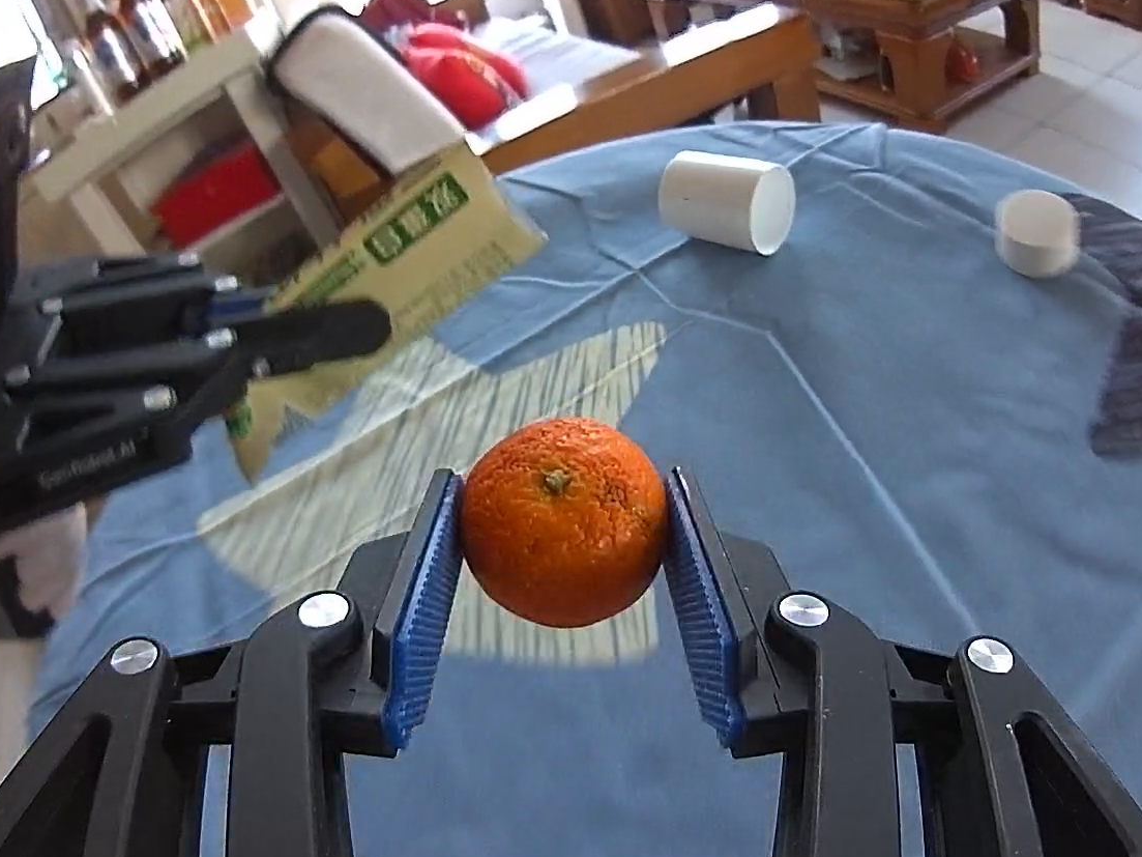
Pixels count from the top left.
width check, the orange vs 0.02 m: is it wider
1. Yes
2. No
1
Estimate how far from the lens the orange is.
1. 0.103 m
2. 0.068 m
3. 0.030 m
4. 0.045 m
1
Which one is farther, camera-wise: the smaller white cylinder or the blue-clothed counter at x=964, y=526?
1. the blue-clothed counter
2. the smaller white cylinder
2
